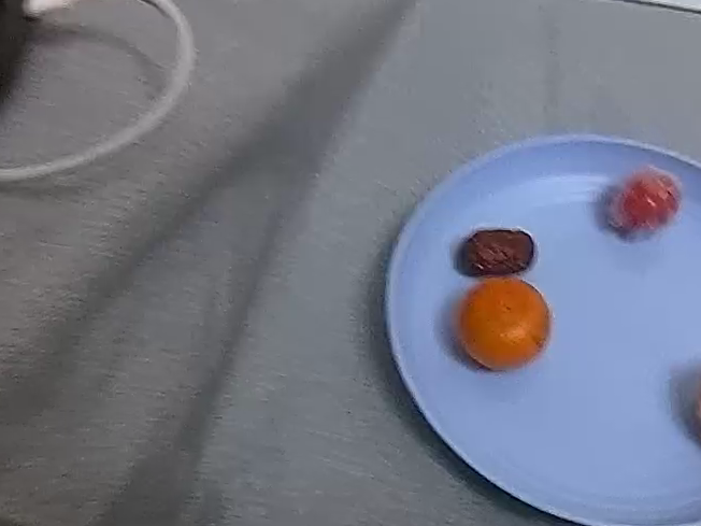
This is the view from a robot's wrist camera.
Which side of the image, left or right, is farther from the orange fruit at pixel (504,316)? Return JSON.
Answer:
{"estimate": "left"}
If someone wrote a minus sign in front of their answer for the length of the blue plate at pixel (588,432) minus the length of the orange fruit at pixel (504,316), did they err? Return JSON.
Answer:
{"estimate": "yes"}
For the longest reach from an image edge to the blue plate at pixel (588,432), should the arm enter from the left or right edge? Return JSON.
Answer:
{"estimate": "left"}
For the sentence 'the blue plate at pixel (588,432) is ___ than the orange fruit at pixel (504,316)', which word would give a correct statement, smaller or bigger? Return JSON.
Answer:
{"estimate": "bigger"}
